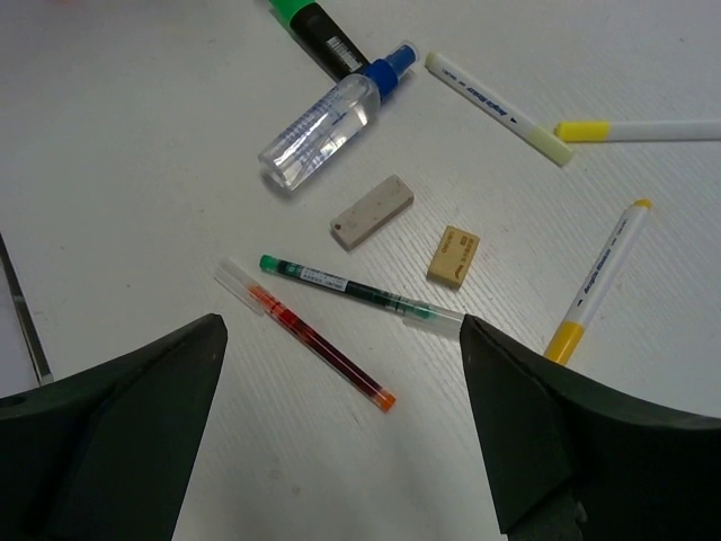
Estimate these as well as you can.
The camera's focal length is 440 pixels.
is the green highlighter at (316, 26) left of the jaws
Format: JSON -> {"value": true}
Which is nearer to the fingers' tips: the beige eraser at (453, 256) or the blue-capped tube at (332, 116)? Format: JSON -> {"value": "beige eraser"}
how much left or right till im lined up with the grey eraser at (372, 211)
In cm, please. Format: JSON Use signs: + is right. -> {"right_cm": 1.3}
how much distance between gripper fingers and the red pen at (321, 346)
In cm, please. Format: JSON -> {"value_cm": 12.0}
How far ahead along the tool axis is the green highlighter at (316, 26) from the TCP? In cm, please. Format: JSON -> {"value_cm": 26.1}
